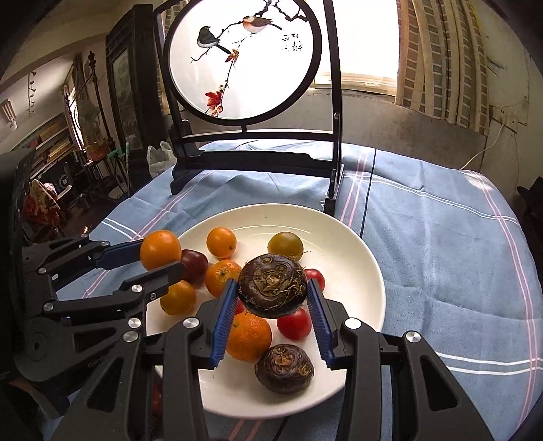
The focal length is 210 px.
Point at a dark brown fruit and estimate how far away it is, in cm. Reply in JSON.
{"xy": [272, 281], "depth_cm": 11.3}
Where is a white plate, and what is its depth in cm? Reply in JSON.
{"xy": [232, 392], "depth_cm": 13.5}
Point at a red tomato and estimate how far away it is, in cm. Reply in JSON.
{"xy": [295, 326], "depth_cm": 16.2}
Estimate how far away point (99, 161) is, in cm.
187.1
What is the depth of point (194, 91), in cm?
31.4
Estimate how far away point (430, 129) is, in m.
0.660
